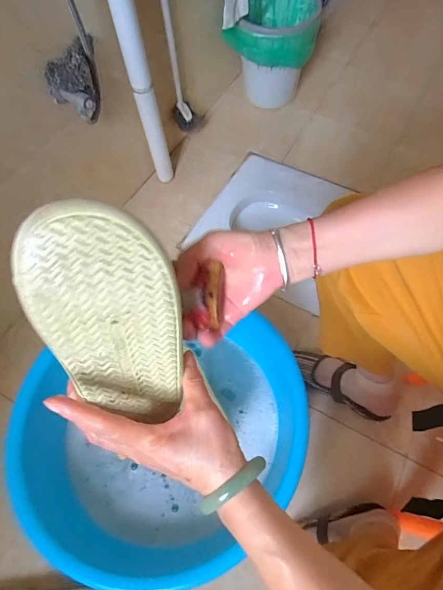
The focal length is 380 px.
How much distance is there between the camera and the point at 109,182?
0.935 m

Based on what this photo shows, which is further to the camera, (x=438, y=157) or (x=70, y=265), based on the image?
(x=438, y=157)

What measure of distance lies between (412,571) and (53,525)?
512 millimetres

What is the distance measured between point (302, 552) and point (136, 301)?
0.743 ft

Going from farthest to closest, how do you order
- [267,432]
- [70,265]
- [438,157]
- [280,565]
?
[438,157], [267,432], [280,565], [70,265]

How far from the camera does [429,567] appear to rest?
1.221 ft

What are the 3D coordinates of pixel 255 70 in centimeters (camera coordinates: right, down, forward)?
(10.6, -67.2, 112.9)

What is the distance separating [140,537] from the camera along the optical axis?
2.206ft

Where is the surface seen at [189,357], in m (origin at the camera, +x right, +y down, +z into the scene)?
(-0.029, 0.058, 0.353)

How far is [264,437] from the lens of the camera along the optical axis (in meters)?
0.723

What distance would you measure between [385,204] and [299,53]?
958mm

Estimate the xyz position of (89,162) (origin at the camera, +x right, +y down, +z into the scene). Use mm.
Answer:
(-293, -298, 874)

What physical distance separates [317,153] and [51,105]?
813 mm

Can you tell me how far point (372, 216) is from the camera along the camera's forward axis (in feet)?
1.147

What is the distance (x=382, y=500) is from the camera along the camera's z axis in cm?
71.7

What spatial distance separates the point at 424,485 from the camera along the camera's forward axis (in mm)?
717

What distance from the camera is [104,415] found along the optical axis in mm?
296

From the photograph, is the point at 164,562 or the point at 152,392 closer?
the point at 152,392

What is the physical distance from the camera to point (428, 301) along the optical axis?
462 mm

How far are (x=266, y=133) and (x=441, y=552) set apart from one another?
1156 millimetres

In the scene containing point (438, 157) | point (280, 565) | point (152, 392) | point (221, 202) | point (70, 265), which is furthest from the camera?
point (438, 157)

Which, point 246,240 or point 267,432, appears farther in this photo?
point 267,432

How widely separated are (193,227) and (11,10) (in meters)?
0.571
